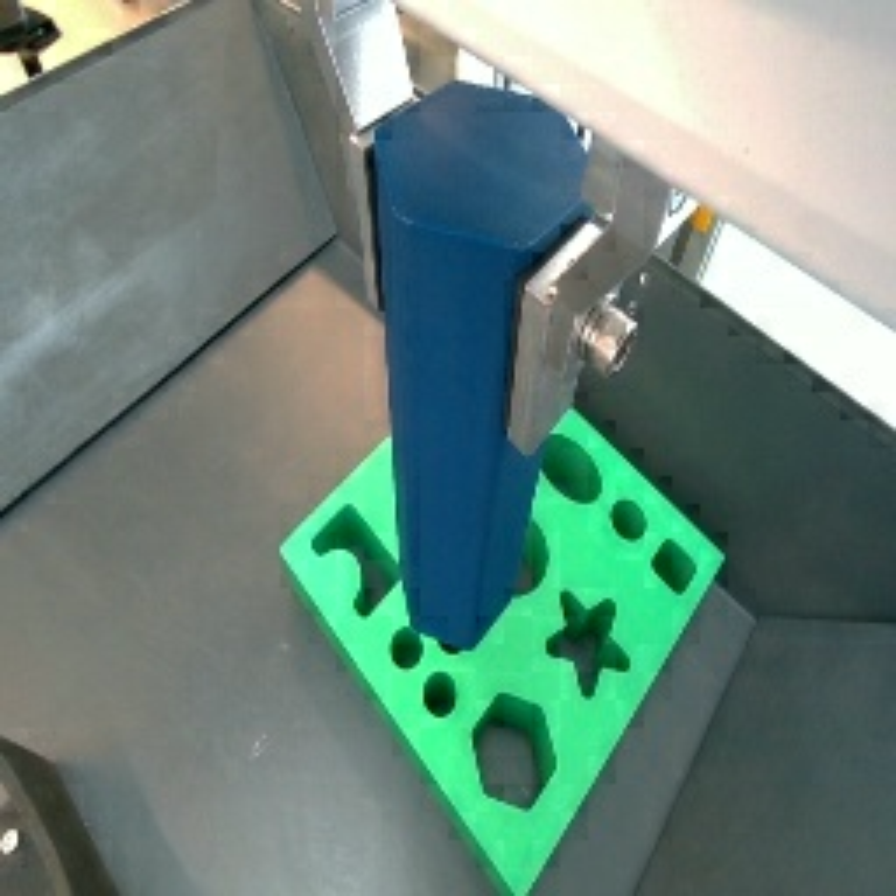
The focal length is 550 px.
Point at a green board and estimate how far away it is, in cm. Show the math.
Pixel: (614, 575)
Opposite edges: (395, 726), (643, 478)
Size in the image = sqrt((643 - 395)**2 + (726 - 478)**2) = 351 px
Real size ~ 23.0 cm
Depth = focal length * real size / size in the image = 550 * 23.0 / 351 = 36.0 cm
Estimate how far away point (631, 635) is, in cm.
36.8
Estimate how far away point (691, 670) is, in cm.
40.8
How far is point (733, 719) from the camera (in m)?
0.381
